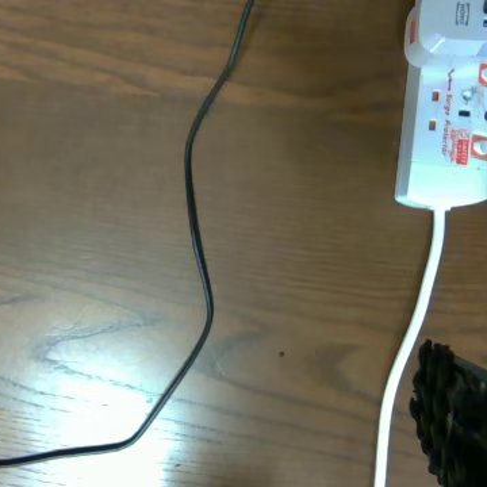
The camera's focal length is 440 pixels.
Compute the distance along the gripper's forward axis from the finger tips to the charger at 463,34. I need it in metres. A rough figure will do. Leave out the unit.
0.25
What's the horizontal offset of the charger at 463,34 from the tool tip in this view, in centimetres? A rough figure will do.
right 19
